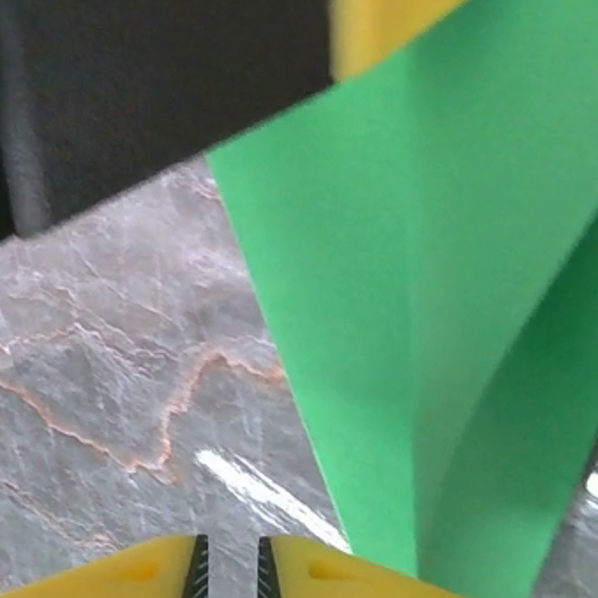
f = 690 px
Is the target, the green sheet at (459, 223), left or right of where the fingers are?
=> Right.
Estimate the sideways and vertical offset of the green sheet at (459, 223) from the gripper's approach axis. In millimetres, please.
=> 34 mm to the right / 38 mm up.
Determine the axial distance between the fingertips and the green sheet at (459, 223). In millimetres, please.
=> 32 mm.
